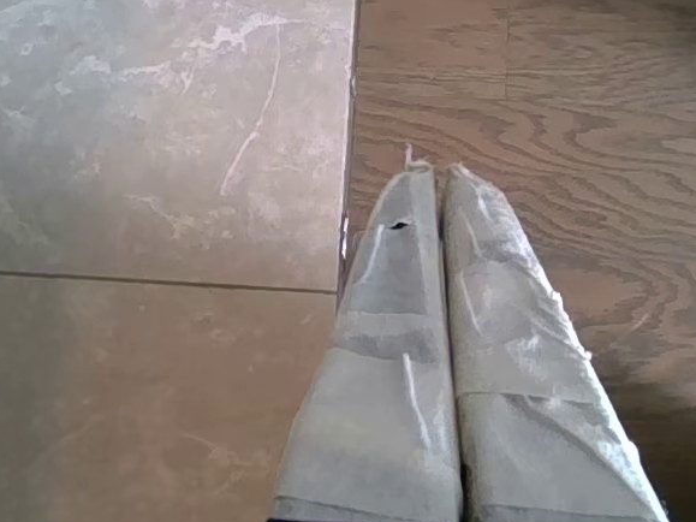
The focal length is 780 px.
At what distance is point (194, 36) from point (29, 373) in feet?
1.022

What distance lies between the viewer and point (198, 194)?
64.2cm

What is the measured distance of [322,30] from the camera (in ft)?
2.137

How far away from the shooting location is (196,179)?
64.4cm

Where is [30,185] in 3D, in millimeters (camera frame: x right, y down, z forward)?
(-265, -64, 647)

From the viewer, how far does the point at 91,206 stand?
643 millimetres

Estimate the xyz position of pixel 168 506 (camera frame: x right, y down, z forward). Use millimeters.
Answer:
(-140, 193, 616)

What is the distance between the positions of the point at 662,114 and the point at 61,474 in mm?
574

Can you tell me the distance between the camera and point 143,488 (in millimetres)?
619

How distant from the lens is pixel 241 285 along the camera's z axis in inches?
24.97

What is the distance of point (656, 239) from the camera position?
2.056ft

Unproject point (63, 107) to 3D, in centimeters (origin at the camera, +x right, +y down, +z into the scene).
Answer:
(-24.0, -13.1, 65.2)

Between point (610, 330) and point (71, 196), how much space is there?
459mm

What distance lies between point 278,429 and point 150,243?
18.5 centimetres

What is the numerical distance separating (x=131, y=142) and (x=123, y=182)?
35 millimetres

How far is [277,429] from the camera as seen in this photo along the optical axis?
2.033ft

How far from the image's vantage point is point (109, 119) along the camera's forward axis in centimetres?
65.0

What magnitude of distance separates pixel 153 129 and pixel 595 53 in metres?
0.380
